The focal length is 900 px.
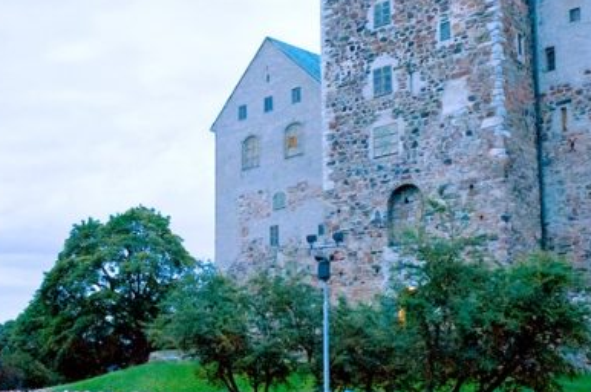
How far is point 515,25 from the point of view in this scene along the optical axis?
30.3m

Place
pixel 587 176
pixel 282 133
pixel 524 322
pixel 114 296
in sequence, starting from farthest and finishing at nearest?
pixel 114 296
pixel 282 133
pixel 587 176
pixel 524 322

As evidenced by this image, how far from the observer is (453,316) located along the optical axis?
2230cm

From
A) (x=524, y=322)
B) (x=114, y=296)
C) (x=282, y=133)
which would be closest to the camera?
(x=524, y=322)

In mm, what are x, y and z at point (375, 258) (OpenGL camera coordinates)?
(2706, -2138, -31266)

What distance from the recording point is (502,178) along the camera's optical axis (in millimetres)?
28512

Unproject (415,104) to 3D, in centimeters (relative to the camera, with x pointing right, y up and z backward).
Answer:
(395, 303, -3092)

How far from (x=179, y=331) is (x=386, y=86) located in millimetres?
11779

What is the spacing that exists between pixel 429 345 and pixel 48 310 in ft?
96.1

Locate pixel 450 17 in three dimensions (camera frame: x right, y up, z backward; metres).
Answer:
(4.98, 5.79, -30.35)

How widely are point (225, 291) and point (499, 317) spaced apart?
322 inches

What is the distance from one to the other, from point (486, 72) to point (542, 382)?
10685mm

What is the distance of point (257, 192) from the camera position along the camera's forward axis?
127 feet

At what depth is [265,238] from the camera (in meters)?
38.2

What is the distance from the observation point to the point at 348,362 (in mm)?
24729

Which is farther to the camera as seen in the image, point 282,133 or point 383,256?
point 282,133

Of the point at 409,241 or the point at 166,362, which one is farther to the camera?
the point at 166,362

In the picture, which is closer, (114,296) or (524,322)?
(524,322)

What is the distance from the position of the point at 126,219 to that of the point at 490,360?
30.1 metres

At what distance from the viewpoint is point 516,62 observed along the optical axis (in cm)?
3016

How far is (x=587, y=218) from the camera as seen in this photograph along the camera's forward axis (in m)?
29.7

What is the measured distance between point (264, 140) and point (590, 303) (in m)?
15.6

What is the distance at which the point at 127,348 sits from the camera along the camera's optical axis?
45.7 meters
